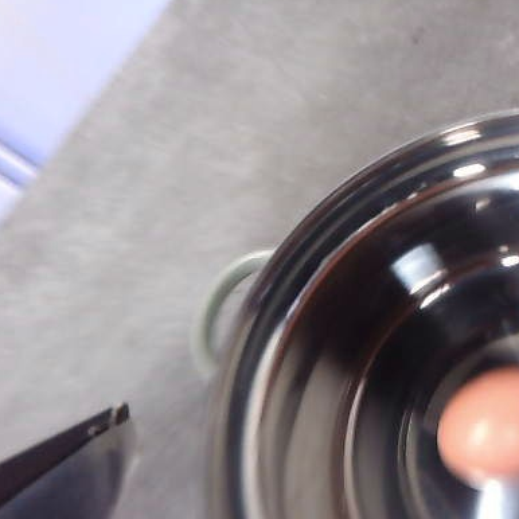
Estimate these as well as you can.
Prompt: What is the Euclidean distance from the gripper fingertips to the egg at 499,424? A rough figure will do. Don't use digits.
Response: thirteen centimetres

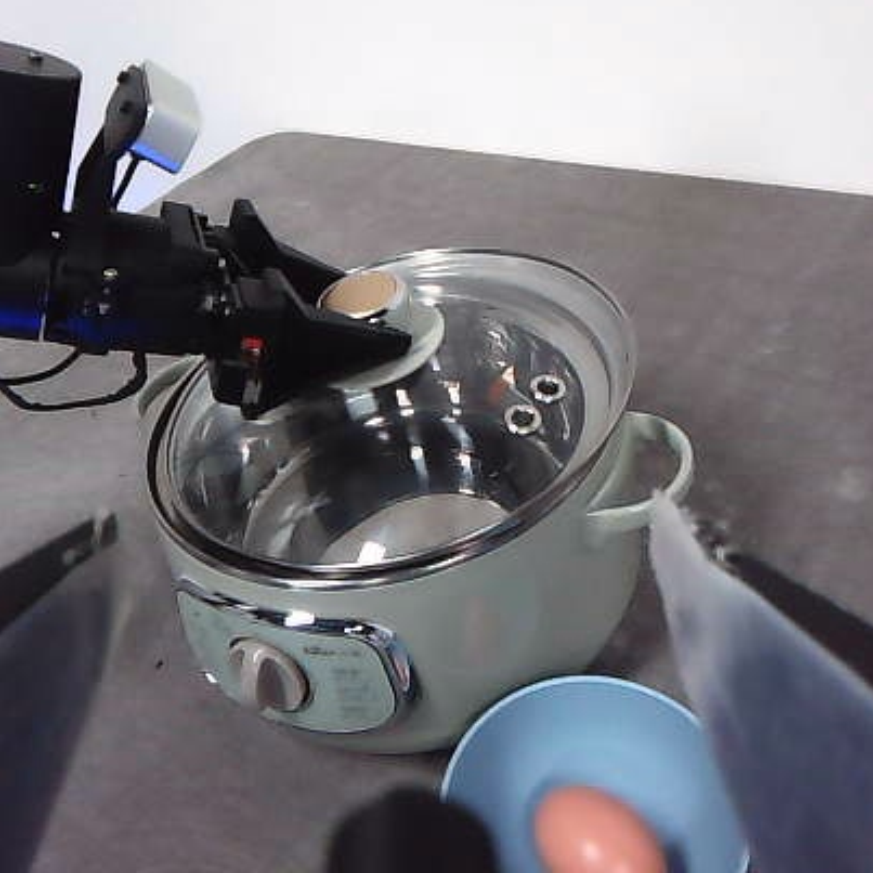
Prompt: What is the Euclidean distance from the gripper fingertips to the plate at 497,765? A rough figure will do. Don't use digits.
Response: thirty-three centimetres

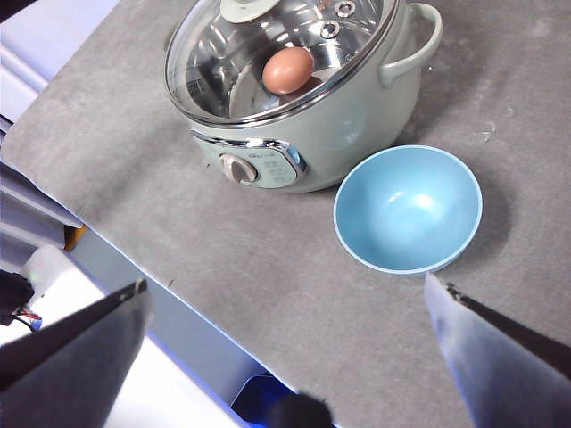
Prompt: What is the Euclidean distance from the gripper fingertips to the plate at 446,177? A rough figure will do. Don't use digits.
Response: twenty-five centimetres

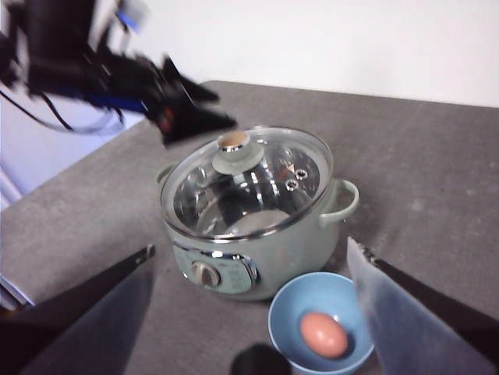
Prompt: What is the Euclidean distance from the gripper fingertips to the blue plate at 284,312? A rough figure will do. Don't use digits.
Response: thirty-one centimetres

